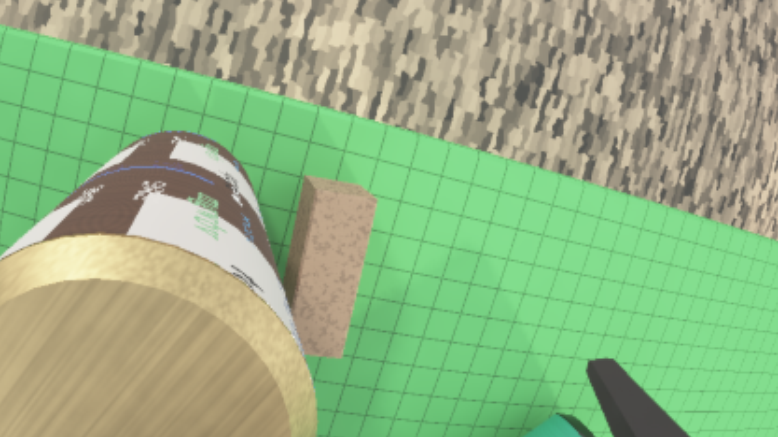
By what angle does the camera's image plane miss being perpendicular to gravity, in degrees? 21
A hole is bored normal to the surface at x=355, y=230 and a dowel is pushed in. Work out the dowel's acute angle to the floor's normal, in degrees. 0
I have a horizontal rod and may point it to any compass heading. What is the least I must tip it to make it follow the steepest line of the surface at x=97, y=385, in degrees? 0
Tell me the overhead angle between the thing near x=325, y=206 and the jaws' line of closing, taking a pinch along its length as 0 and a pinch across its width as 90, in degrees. 76
